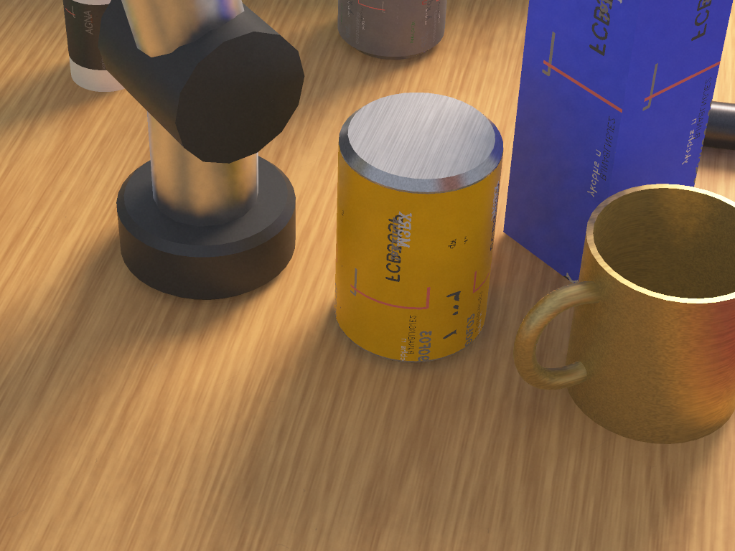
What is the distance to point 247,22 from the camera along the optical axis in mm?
709

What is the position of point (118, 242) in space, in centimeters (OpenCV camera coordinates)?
(-12.8, -1.7, 81.7)

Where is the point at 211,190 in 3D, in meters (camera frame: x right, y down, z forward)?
(-0.075, -0.041, 0.760)

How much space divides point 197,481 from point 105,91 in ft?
1.010

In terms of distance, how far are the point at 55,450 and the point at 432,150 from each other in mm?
214

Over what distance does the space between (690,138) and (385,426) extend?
0.208m

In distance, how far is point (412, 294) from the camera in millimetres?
722

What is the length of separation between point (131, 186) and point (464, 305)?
0.183 meters

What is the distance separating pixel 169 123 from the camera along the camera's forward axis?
2.342ft

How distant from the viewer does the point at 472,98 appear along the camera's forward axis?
0.925m

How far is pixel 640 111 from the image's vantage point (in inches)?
28.79

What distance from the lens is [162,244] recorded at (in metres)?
0.765

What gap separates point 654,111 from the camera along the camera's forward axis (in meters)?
0.740

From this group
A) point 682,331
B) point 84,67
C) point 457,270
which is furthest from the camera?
point 84,67

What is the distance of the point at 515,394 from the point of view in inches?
29.21

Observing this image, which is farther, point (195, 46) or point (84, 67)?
point (84, 67)
